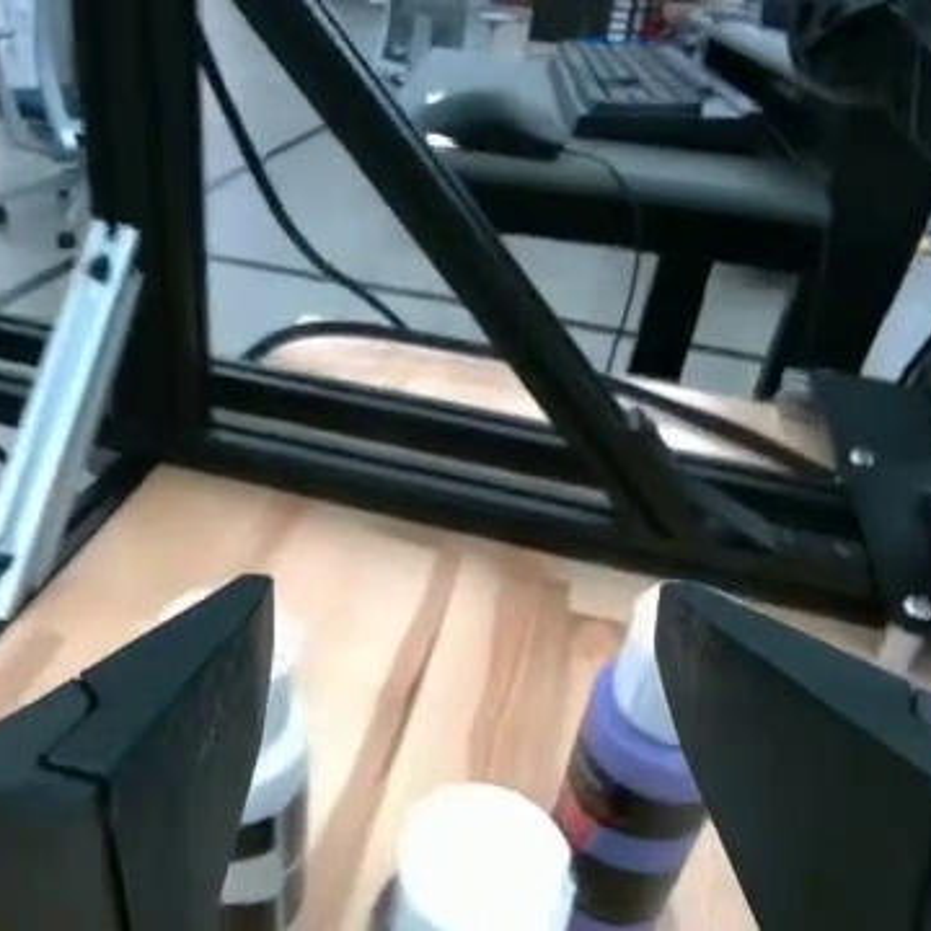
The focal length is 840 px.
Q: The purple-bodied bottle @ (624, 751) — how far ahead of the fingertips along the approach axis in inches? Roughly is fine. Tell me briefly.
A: 2 inches forward.
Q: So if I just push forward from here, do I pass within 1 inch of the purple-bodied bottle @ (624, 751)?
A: No
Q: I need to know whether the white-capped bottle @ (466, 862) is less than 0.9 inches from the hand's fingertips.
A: No
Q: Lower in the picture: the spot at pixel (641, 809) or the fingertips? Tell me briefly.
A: In the picture, the spot at pixel (641, 809) appears lower than the fingertips.
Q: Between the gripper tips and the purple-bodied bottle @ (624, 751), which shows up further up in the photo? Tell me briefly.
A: The gripper tips are further up in the photo.
